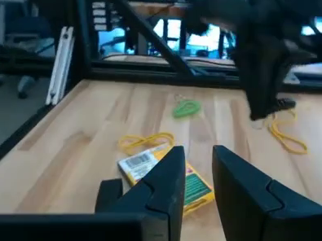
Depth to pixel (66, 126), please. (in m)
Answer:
0.412m.
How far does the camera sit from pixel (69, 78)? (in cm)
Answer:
55.9cm.
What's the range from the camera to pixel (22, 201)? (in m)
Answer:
0.289m.
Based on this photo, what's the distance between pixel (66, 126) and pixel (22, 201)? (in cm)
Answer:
14.5cm.
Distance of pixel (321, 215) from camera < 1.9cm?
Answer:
No.
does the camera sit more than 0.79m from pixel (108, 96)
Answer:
No.
